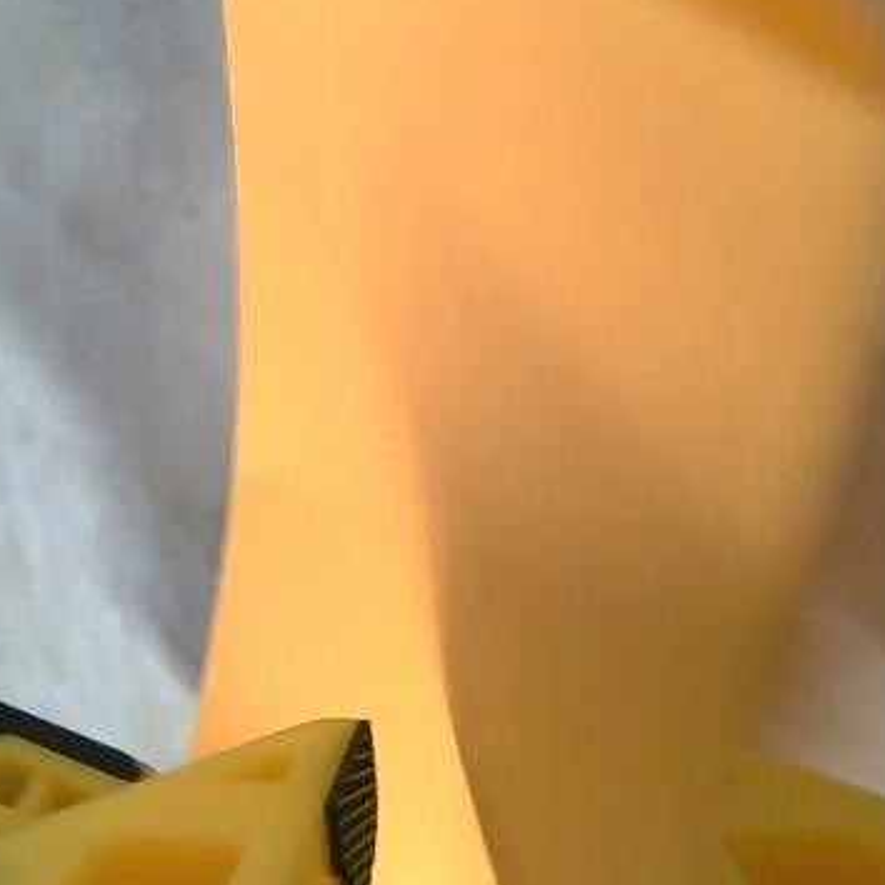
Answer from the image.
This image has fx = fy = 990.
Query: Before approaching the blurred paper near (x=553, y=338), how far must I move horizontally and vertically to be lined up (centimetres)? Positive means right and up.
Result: [0.9, 2.3]
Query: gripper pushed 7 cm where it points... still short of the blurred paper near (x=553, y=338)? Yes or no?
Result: No.
